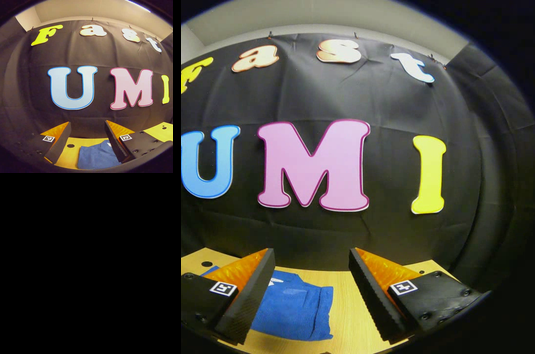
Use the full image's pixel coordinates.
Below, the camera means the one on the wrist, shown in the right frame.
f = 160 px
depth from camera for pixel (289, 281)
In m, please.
0.399 m
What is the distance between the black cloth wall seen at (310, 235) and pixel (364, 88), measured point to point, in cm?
61.2 cm
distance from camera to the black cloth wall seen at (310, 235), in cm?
47.3 cm
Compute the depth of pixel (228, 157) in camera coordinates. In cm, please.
39.3 cm
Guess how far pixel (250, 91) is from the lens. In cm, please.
41.4 cm
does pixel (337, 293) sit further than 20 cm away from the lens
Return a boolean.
true
